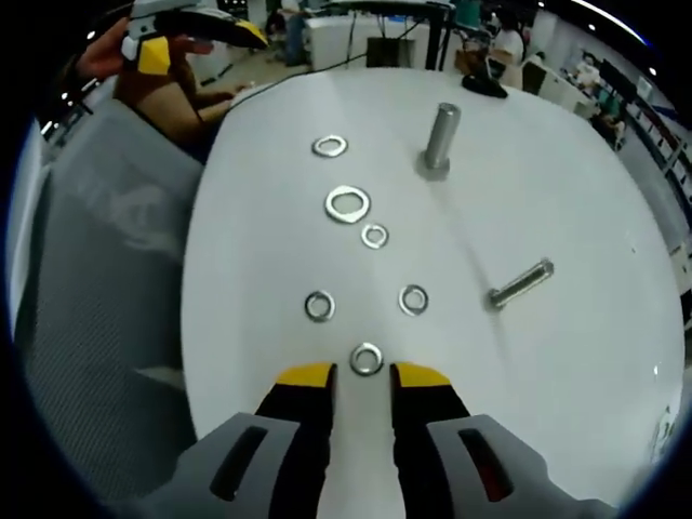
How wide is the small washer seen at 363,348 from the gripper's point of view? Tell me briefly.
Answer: Looks like 1.9 cm.
